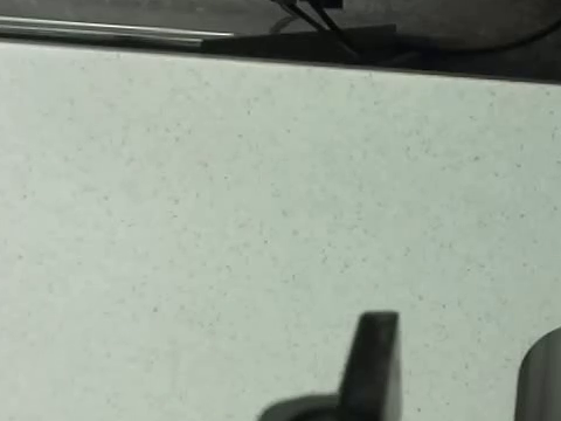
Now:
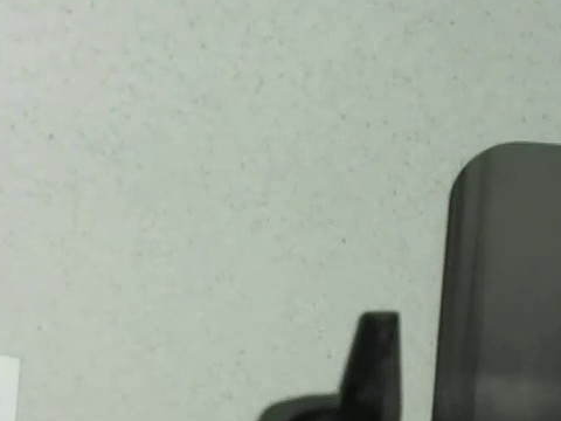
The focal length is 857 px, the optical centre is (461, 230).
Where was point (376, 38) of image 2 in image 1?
[452, 228]
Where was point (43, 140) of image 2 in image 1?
[148, 313]
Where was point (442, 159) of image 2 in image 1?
[512, 338]
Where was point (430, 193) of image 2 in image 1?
[500, 369]
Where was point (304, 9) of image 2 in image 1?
[387, 203]
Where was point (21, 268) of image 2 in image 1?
out of view
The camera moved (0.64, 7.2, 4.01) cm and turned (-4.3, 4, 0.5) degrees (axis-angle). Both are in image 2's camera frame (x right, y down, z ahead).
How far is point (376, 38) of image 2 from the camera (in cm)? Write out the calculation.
In image 1: (452, 228)
Lens distortion: small
Corrected for the turn = (452, 228) rotated by (4.3, -4, -0.5) degrees = (392, 164)
Parallax in y = 164 - 38 = 126 px
Pixels from centre = 164 - 230 = -66 px
Depth = (focal length · move down - pixels from centre · move ahead) / parallax = (857 · 7.2 - (-66) · 4.01) / 126 = (6170.4 - (-264.66)) / 126 = 6435.06 / 126 = 51.1 cm
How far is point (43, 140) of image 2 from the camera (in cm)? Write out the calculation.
In image 1: (148, 313)
Lens distortion: small
Corrected for the turn = (148, 313) rotated by (4.3, -4, -0.5) degrees = (80, 253)
Parallax in y = 253 - 140 = 113 px
Pixels from centre = 253 - 230 = 23 px
Depth = (focal length · move down - pixels from centre · move ahead) / parallax = (857 · 7.2 - 23 · 4.01) / 113 = (6170.4 - 92.23) / 113 = 6078.17 / 113 = 53.8 cm
